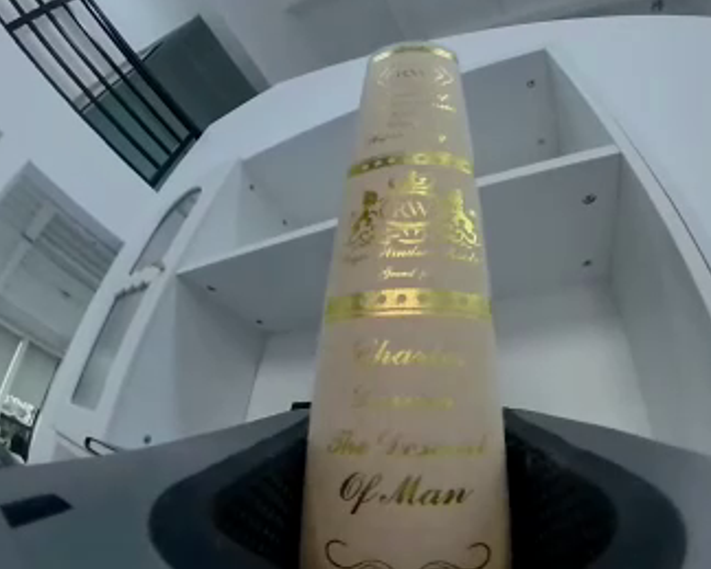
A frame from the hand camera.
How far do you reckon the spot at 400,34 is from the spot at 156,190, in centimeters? 315.4cm
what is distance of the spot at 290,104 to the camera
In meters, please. 1.803m
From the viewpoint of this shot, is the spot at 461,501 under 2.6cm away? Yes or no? no
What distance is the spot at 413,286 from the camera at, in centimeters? 8.0cm
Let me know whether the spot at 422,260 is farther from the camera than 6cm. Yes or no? yes
